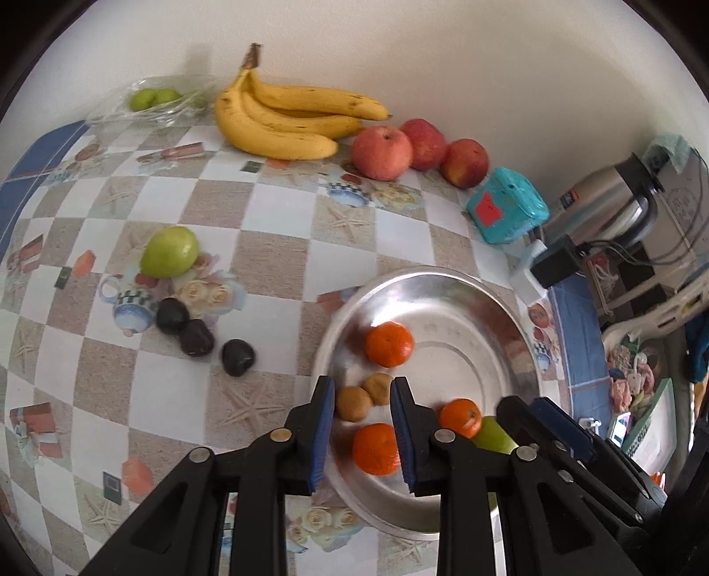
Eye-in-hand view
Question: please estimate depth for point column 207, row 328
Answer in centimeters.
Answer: 17.8 centimeters.

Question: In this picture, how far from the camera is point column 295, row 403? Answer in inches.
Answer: 7.6 inches.

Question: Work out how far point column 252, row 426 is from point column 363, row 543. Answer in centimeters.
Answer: 13.2 centimeters.

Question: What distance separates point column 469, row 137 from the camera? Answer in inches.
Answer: 14.7 inches.

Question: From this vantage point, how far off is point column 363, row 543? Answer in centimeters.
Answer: 16.0 centimeters.

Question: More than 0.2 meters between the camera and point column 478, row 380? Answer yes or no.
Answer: Yes.

